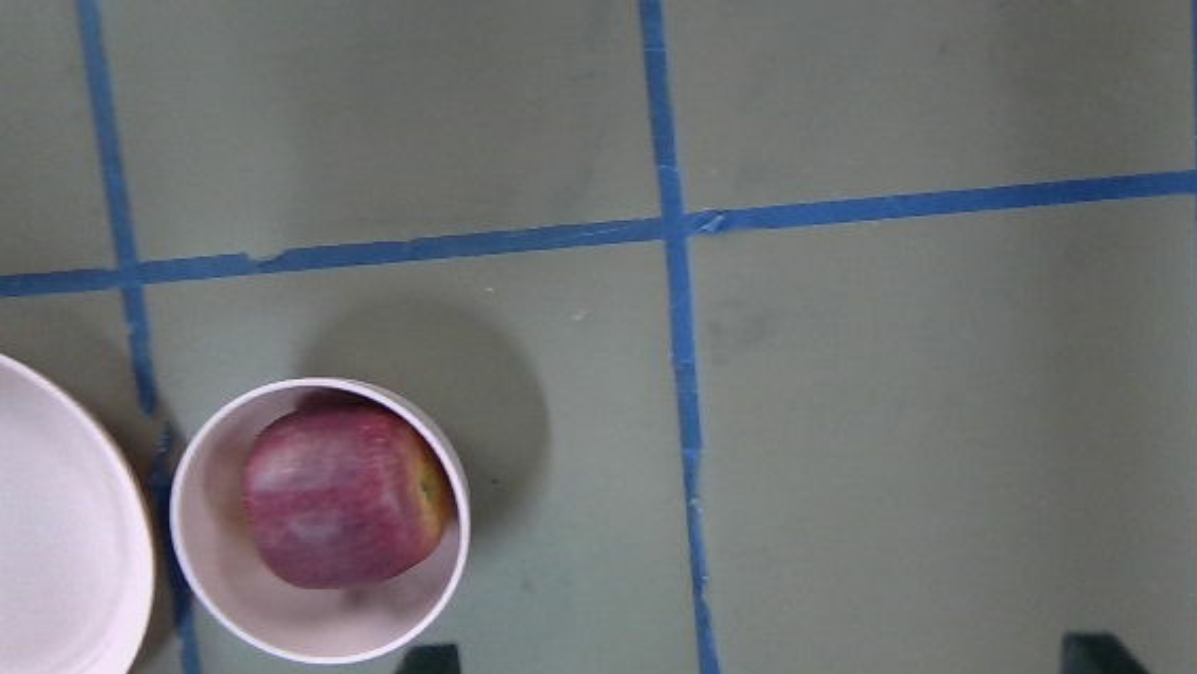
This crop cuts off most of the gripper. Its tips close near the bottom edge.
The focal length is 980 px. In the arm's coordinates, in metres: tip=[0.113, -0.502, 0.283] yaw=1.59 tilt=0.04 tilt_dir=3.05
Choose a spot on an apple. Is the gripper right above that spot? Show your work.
Apple: at (346, 484)
Spot straight below the gripper: (712, 395)
Gap right in the image ≈ -0.146 m
Gap up in the image ≈ -0.022 m
Image right, in the arm's axes = (cos(yaw), sin(yaw)) = (cos(1.59), sin(1.59)) = (-0.019, 1.000)
Image up, in the arm's axes = (-sin(yaw), cos(yaw)) = (-1.000, -0.019)
Move = gap right * image right + gap up * image up = -0.146 * (-0.019, 1.000) + (-0.022) * (-1.000, -0.019) = (0.025, -0.146) m
New position = tip + move = (0.113, -0.502) + (0.025, -0.146) = (0.138, -0.648) m
Distance to move = sqrt(0.025^2 + (-0.146)^2) = 0.148 m
Lined up (within 0.02 m)? 0.148 >= 0.02, so no
